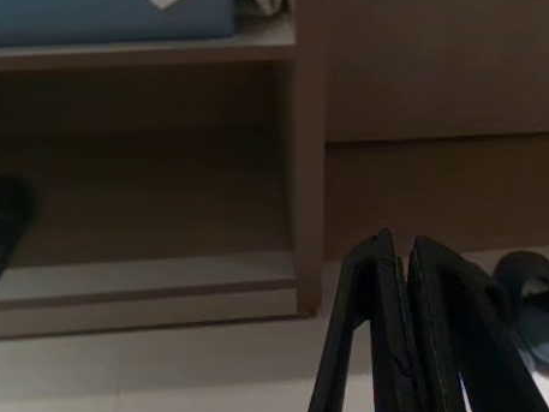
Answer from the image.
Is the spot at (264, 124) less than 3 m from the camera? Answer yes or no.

Yes

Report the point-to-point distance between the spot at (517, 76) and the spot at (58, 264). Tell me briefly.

~0.95 m

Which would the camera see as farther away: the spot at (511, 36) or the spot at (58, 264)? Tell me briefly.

The farther one is the spot at (511, 36).

